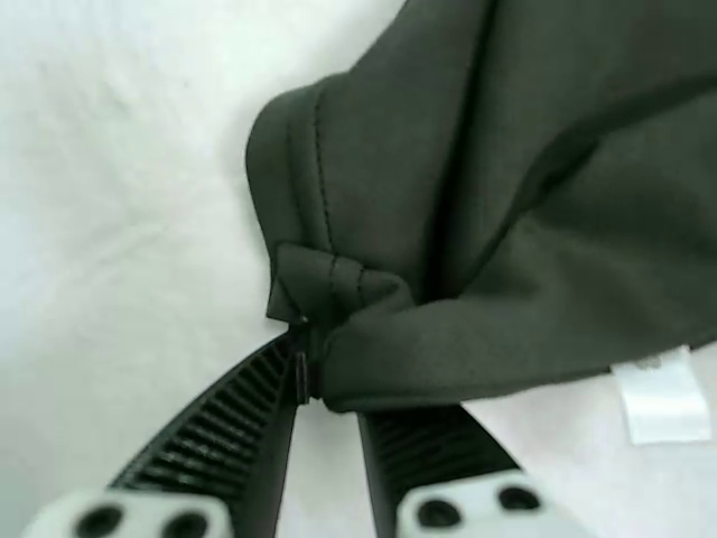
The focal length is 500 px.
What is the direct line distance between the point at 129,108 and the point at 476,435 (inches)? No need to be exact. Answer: 5
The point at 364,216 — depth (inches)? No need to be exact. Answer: 4
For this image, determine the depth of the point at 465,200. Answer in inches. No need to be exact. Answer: 4
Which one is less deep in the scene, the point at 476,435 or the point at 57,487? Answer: point at 476,435
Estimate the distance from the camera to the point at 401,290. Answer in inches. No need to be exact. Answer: 4
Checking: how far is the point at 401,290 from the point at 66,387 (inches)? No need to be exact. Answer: 4
